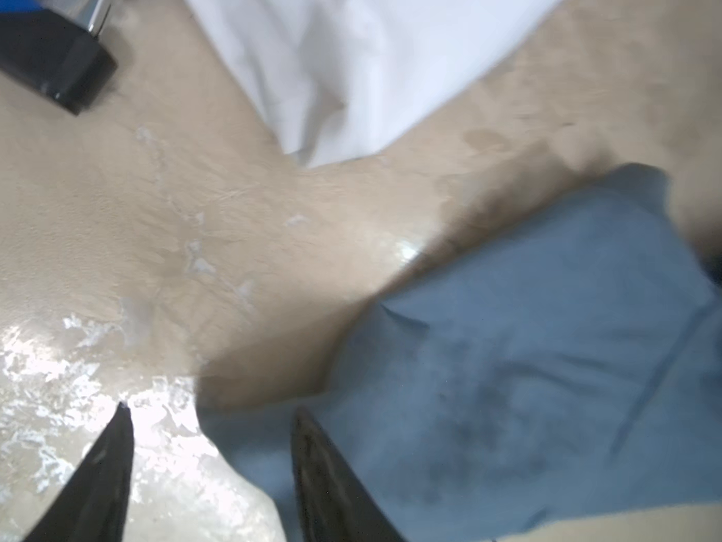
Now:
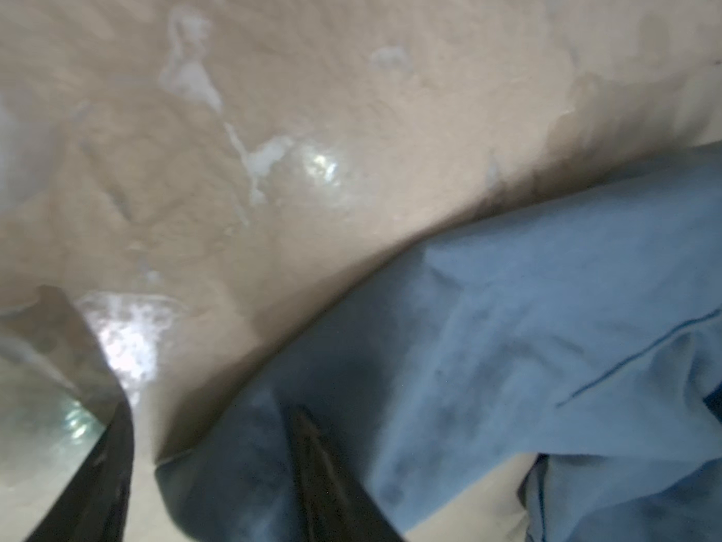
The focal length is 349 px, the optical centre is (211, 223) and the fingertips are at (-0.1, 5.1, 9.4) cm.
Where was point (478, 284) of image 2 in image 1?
[441, 322]
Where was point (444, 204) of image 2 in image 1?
[380, 279]
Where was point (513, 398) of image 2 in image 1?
[532, 414]
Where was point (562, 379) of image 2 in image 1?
[597, 395]
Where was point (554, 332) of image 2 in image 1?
[557, 351]
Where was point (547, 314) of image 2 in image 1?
[533, 337]
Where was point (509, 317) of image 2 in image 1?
[492, 345]
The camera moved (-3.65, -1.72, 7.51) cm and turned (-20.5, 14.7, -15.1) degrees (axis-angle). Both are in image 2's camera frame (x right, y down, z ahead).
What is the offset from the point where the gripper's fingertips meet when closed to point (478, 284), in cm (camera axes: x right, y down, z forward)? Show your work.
Match in image 1: (441, 322)
Lens distortion: small
Corrected for the turn = (441, 322) rotated by (20.5, -14.7, 15.1) degrees = (309, 228)
Disparity in x = 309 - 478 = -169 px
Pixels from centre = 309 - 211 = 98 px
Depth = (focal length * move right - pixels from centre * move ahead) / disparity = (349 * (-3.65) - 98 * 7.51) / (-169) = (-1273.85 - 735.98) / (-169) = -2009.83 / (-169) = 11.9 cm
Right of the camera = (x - centre x) * depth / focal length = (478 - 211) * 11.9 / 349 = 9.1 cm
Down from the camera = (y - centre y) * depth / focal length = (284 - 223) * 11.9 / 349 = 2.1 cm
Offset = (right, down, depth) - fingertips = (9.1, 2.1, 11.9) - (-0.1, 5.1, 9.4) = (9.2, -3.0, 2.5) cm
Would the fingertips close on that exact spot? no
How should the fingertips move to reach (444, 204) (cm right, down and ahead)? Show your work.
Match in image 1: (380, 279)
Lens distortion: small
Corrected for the turn = (380, 279) rotated by (20.5, -14.7, 15.1) degrees = (276, 182)
Disparity in x = 276 - 444 = -168 px
Pixels from centre = 276 - 211 = 65 px
Depth = (focal length * move right - pixels from centre * move ahead) / disparity = (349 * (-3.65) - 65 * 7.51) / (-168) = (-1273.85 - 488.15) / (-168) = -1762 / (-168) = 10.5 cm
Right of the camera = (x - centre x) * depth / focal length = (444 - 211) * 10.5 / 349 = 7.0 cm
Down from the camera = (y - centre y) * depth / focal length = (204 - 223) * 10.5 / 349 = -0.6 cm
Offset = (right, down, depth) - fingertips = (7.0, -0.6, 10.5) - (-0.1, 5.1, 9.4) = (7.1, -5.7, 1.1) cm
Would the fingertips close on that exact spot? no
